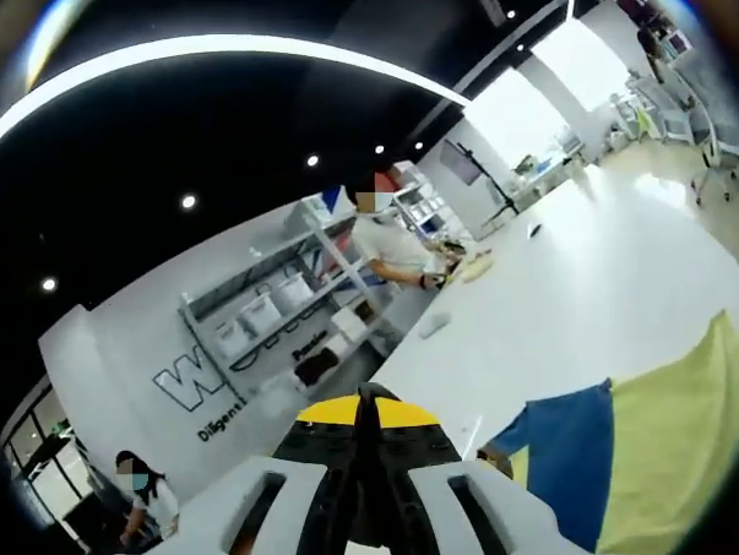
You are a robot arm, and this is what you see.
What distance is point (267,294) from the camera at, in m? Format: JSON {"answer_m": 1.97}
How much distance separates the camera from point (501,332), in m? Format: JSON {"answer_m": 0.60}
Along the viewing direction, how far away is point (351,288), in m? Format: JSON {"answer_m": 3.27}
So how far away from us is point (260,377) in this picture, in m? Format: JSON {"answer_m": 2.18}
Where along the depth axis is point (186,320), counting from the camera, in m? Format: JSON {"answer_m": 2.02}
